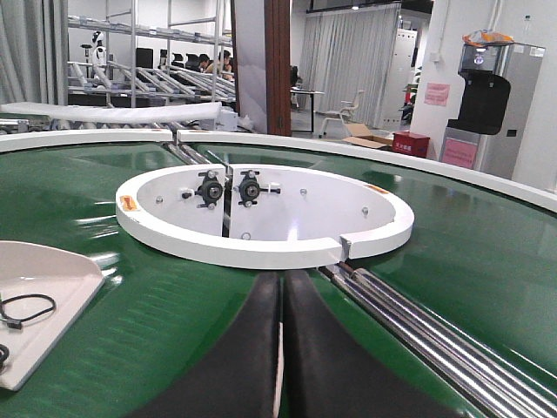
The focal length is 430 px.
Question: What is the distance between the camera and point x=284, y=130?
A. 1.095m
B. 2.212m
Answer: B.

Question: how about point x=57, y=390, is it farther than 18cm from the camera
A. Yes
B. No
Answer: A.

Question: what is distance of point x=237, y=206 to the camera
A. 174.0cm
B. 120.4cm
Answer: B.

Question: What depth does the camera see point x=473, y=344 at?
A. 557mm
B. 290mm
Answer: A.

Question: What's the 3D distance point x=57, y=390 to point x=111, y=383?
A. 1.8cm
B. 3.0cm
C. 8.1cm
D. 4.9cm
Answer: D.

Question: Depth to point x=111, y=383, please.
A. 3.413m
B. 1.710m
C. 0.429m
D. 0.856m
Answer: C.

